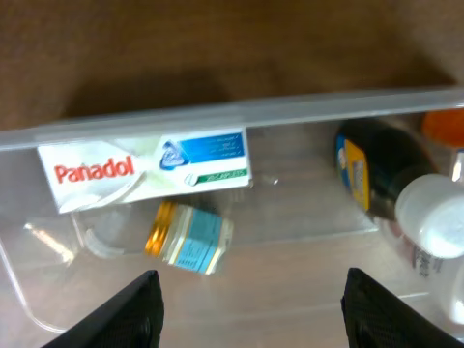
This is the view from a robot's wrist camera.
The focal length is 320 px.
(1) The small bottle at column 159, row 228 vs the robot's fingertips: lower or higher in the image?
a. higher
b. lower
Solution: a
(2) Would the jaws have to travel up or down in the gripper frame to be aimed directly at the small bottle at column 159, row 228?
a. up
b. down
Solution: b
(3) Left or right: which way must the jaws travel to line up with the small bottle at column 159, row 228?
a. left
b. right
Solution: a
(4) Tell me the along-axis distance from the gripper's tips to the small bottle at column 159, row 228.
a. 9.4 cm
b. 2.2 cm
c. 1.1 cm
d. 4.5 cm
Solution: a
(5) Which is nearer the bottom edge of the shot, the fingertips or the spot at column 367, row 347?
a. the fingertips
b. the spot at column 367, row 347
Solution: b
